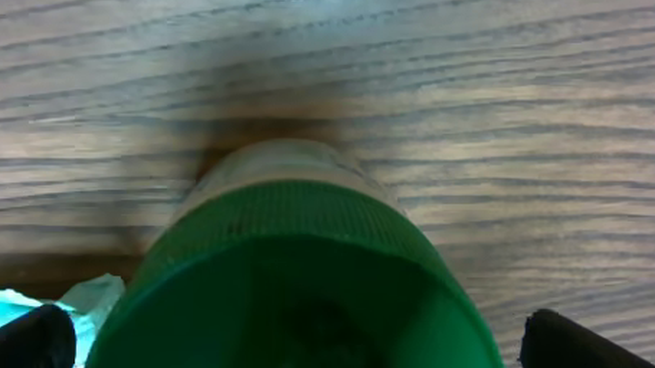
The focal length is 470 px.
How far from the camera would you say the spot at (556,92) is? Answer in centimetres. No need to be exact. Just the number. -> 15
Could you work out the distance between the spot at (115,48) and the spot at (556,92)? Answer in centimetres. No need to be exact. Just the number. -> 14
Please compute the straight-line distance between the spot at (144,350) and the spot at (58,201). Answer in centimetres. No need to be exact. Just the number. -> 10
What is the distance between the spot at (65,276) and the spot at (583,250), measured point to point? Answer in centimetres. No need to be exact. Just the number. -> 17
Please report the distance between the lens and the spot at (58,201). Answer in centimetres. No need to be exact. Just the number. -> 14
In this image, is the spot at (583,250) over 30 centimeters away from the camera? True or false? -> false
